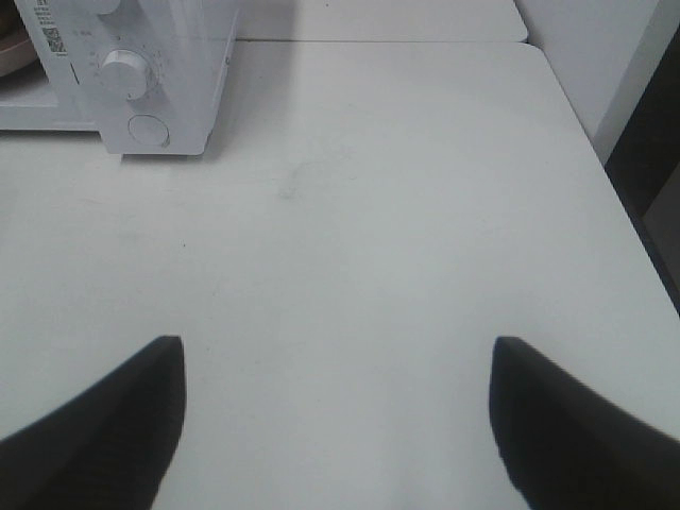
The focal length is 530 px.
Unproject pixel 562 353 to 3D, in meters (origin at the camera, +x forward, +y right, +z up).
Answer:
(0.392, 0.163, -0.087)

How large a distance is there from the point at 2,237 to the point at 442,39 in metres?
0.549

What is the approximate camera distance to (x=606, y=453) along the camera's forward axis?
7.7 centimetres

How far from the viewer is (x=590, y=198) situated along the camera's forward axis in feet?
1.654

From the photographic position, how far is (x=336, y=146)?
0.550 meters

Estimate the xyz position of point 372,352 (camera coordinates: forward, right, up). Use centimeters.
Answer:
(38.9, 2.4, -8.7)

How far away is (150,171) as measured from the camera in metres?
0.521

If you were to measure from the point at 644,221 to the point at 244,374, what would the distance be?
1329mm

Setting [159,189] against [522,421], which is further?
[159,189]

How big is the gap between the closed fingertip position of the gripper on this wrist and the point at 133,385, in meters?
0.046

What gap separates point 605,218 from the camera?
0.487 metres

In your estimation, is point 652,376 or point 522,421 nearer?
point 522,421

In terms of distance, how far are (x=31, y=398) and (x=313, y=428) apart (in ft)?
0.635

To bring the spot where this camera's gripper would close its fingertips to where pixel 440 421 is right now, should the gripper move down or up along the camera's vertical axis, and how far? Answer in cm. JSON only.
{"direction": "down", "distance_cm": 9.3}

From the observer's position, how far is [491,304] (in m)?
0.420

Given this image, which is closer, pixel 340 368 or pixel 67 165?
pixel 340 368

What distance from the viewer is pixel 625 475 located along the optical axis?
0.072 meters

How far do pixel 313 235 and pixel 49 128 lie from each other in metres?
0.265

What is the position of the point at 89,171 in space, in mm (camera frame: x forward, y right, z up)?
(519, -243, 61)

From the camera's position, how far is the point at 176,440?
111 mm

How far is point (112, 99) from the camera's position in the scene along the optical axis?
0.467 metres

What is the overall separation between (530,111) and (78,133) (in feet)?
1.603

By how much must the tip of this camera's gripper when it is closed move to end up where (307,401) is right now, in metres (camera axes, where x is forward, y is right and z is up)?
(0.244, -0.023, -0.083)

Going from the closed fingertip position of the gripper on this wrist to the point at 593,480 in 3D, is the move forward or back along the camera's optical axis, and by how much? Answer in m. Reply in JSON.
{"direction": "back", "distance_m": 0.040}

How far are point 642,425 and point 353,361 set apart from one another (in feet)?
1.019

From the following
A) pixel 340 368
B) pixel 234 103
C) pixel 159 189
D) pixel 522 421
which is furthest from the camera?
pixel 234 103

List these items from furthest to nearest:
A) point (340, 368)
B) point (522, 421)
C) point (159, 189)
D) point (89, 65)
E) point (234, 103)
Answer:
1. point (234, 103)
2. point (159, 189)
3. point (89, 65)
4. point (340, 368)
5. point (522, 421)
